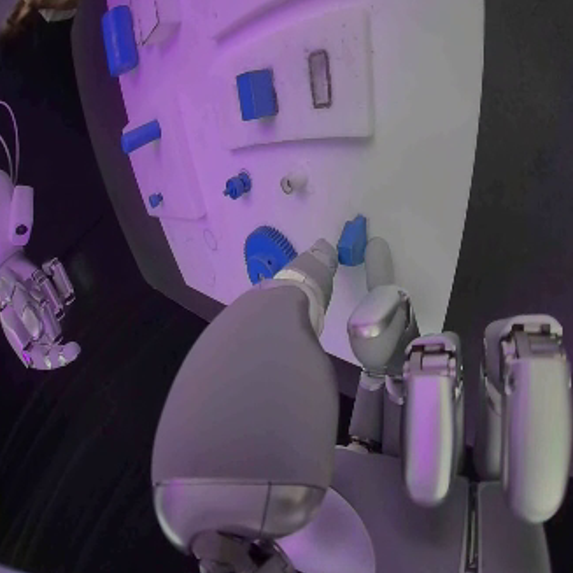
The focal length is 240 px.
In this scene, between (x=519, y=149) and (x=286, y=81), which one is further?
(x=286, y=81)

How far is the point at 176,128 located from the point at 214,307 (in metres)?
0.235

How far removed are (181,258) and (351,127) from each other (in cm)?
31.4

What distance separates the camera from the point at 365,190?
0.140 m

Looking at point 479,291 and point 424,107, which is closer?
point 424,107

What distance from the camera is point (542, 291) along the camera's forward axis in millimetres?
95

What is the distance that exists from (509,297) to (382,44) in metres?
0.148

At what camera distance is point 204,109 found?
0.576 ft

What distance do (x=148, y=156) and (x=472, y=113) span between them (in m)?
0.301

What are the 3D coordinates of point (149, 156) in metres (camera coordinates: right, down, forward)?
(-0.159, -0.117, 0.243)

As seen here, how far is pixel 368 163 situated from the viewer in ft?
0.423

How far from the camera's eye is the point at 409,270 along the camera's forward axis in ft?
0.491

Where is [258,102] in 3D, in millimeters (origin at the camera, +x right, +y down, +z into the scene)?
(-19, -82, 123)

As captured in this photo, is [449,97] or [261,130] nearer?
[449,97]

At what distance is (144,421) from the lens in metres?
0.691

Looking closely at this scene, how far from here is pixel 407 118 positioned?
0.101 metres

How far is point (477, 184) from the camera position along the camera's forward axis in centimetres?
9.9

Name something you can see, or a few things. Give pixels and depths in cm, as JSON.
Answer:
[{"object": "gear", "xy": [268, 254], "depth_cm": 20.3}]
